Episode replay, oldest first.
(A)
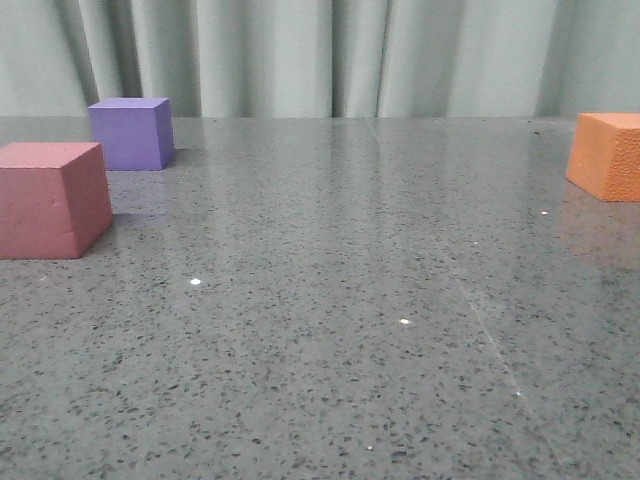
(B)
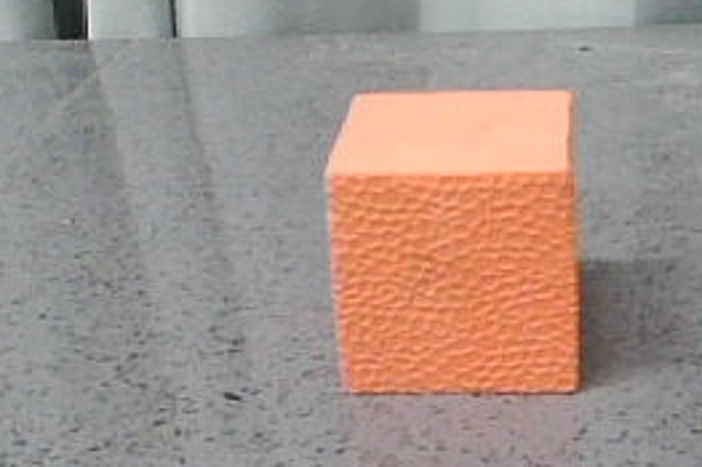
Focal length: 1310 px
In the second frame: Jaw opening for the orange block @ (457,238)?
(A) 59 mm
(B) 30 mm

A

